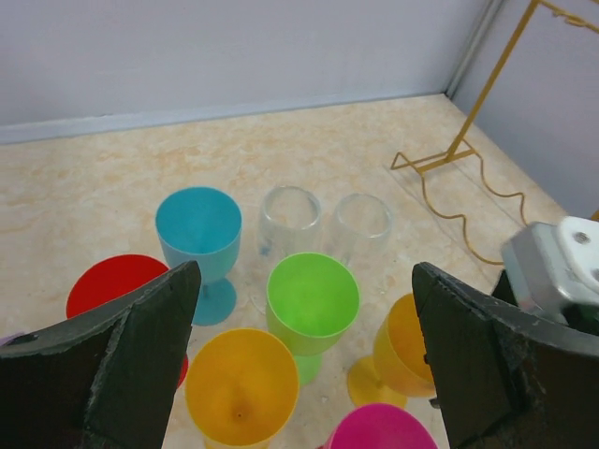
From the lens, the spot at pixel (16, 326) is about 0.417 m away.
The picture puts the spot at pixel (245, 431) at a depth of 0.314 m.
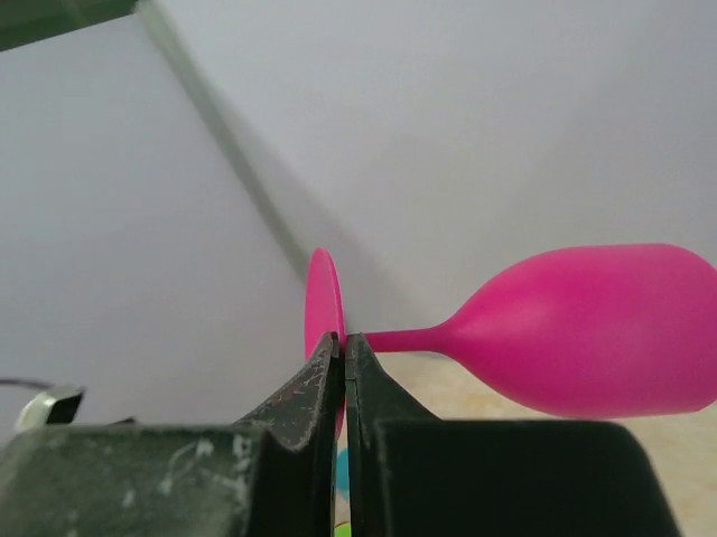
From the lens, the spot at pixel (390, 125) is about 0.765 m away.
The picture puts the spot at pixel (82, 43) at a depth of 0.835 m.
